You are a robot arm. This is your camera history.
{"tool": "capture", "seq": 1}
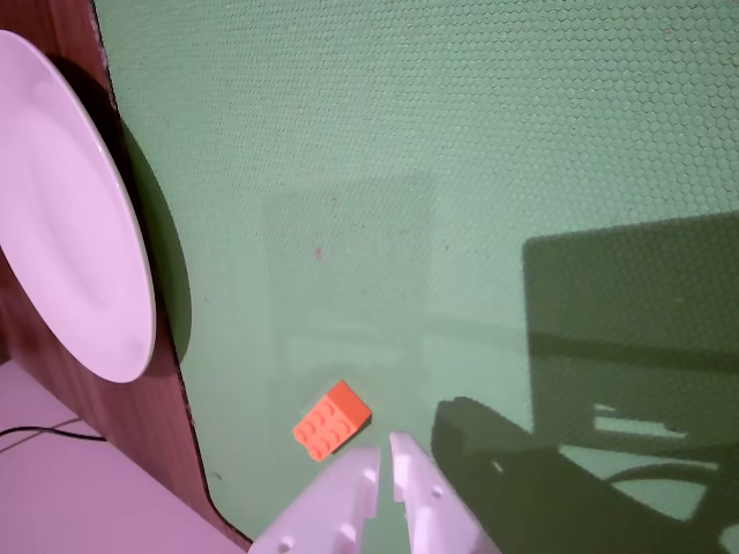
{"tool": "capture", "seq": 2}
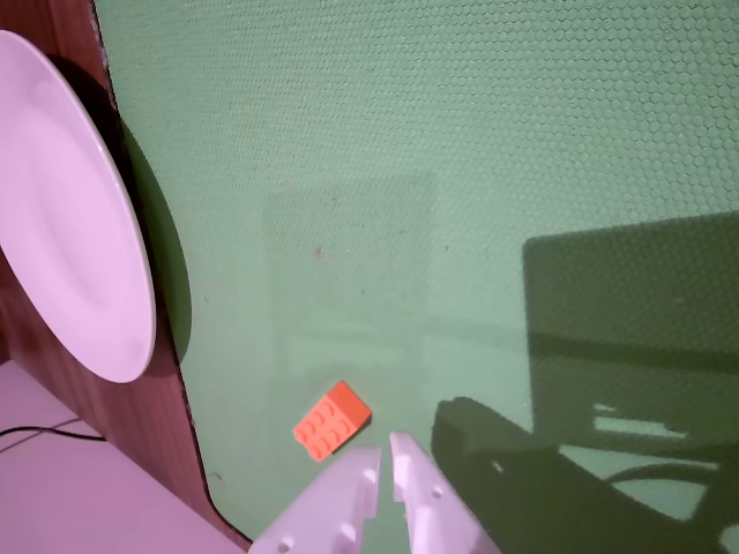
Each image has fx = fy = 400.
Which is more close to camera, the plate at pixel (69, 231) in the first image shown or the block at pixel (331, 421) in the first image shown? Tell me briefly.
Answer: The block sits closer.
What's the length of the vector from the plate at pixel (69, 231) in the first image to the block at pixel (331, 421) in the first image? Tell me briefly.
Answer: Roughly 21.3 cm in a straight line.
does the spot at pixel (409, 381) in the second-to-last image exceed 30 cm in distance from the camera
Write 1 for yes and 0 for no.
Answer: 0
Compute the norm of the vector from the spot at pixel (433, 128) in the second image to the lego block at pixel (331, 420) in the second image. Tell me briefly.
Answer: Estimated: 10.5 cm.
